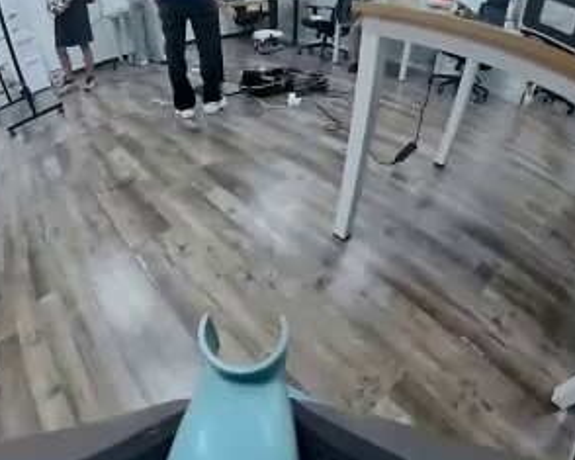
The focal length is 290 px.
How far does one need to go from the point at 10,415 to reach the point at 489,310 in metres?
1.561

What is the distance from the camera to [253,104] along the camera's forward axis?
2.226 m

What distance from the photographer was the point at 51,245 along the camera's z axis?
3.428 ft

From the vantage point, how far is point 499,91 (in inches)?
120.53

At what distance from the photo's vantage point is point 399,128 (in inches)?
78.18

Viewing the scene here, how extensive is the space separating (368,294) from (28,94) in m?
3.193

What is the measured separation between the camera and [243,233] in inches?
44.69

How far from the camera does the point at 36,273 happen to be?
929 mm

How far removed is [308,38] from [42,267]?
4944 millimetres

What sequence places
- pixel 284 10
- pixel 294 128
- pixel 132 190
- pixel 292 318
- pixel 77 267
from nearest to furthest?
pixel 292 318 < pixel 77 267 < pixel 132 190 < pixel 294 128 < pixel 284 10

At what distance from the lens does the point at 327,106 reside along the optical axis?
2.230m

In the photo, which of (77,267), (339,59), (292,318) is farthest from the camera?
(339,59)

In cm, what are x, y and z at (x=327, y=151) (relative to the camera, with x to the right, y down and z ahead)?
(22.8, -44.1, 165.9)

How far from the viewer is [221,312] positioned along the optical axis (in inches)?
34.27

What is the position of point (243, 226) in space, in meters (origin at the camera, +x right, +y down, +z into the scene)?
(-0.174, -0.017, 1.167)

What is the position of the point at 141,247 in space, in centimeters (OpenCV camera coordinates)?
(-56.0, 6.2, 105.7)

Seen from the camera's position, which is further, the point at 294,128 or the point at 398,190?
the point at 294,128

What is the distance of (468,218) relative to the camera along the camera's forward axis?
1285mm

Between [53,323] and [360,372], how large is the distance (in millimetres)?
985

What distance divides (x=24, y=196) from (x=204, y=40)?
58.37 inches

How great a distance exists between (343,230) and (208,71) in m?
1.554

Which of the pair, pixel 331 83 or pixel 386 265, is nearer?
pixel 386 265

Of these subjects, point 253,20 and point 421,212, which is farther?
point 253,20
